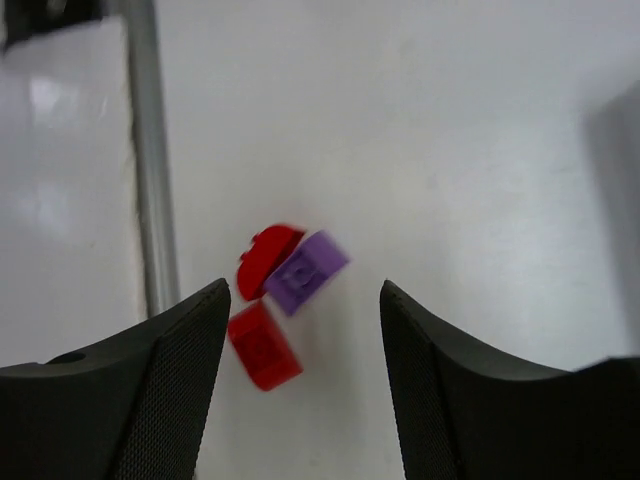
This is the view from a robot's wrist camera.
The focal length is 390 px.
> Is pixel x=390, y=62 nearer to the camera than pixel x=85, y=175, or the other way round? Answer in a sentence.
Pixel x=390, y=62 sits closer.
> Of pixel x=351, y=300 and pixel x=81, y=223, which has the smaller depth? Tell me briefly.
Closer: pixel x=351, y=300
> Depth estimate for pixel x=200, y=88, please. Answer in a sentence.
That's 32.3 cm.
